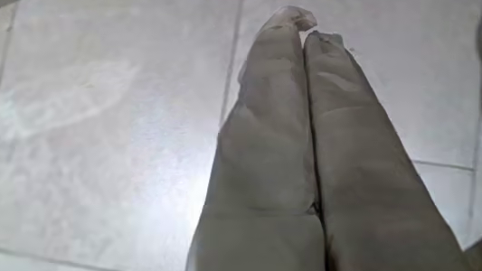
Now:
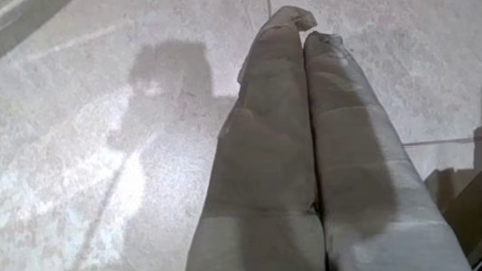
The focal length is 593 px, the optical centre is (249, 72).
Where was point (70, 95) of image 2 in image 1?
[67, 50]
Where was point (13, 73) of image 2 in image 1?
[29, 25]
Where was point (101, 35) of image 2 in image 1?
[102, 8]
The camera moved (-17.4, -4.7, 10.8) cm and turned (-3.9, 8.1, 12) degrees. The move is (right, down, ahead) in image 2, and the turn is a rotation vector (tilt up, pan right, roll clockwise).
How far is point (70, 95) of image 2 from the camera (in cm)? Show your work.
Match in image 1: (67, 50)
Lens distortion: small
Corrected for the turn = (67, 50) rotated by (3.9, -8.1, -12) degrees = (-35, 57)
Parallax in x = -35 - 70 = -105 px
Pixels from centre = -35 - 249 = -284 px
Depth = (focal length · move right - pixels from centre · move ahead) / parallax = (593 · (-17.4) - (-284) · 10.8) / (-105) = (-10318.2 - (-3067.2)) / (-105) = -7251 / (-105) = 69.1 cm
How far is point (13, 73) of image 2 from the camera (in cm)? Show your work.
Match in image 1: (29, 25)
Lens distortion: small
Corrected for the turn = (29, 25) rotated by (3.9, -8.1, -12) degrees = (-83, 39)
Parallax in x = -83 - 13 = -96 px
Pixels from centre = -83 - 249 = -332 px
Depth = (focal length · move right - pixels from centre · move ahead) / parallax = (593 · (-17.4) - (-332) · 10.8) / (-96) = (-10318.2 - (-3585.6)) / (-96) = -6732.6 / (-96) = 70.1 cm
